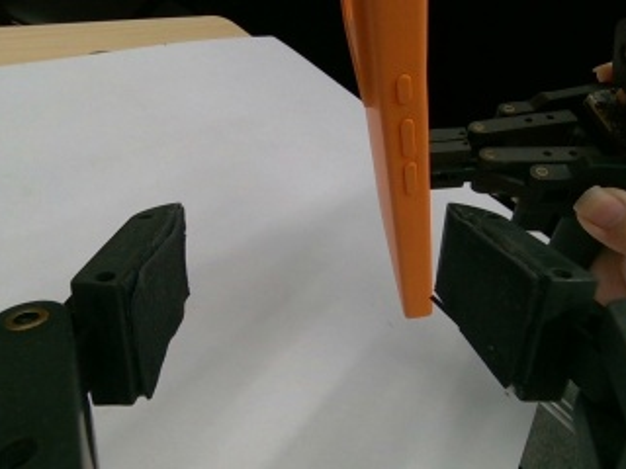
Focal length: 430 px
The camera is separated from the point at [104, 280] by 7.3 centimetres.
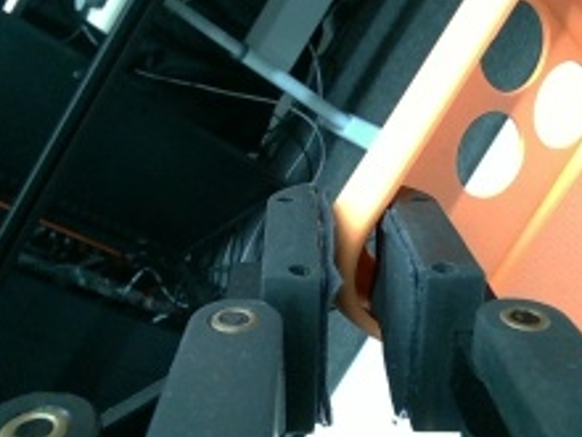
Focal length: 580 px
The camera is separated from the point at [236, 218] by 171.2 centimetres.
